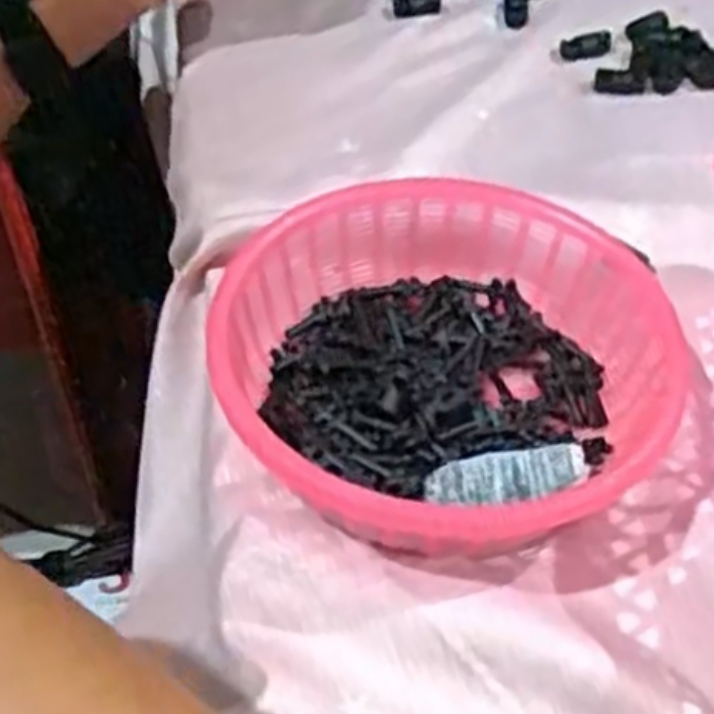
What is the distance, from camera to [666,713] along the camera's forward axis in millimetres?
346

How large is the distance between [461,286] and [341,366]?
0.07 m

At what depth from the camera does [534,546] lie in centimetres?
40.5

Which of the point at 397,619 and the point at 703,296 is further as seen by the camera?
the point at 703,296

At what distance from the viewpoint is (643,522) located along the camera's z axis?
1.363 feet

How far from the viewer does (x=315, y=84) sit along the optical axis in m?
0.60

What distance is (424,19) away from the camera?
64.3cm

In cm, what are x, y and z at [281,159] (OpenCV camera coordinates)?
(-3.8, -9.7, 56.0)

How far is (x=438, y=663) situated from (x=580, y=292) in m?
0.18

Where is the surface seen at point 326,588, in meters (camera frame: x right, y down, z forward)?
(-0.011, 0.081, 0.384)

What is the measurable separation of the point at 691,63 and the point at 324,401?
317mm

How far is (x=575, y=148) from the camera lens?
0.56 m

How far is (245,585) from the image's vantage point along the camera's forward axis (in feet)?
1.28

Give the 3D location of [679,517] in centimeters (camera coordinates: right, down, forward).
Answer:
(12.0, 6.0, 41.6)

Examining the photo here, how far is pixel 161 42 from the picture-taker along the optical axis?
2.189ft

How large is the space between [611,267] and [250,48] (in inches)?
10.38

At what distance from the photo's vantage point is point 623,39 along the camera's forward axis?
2.067 feet

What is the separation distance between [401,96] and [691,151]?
0.15 meters

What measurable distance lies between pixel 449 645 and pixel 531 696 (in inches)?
1.22
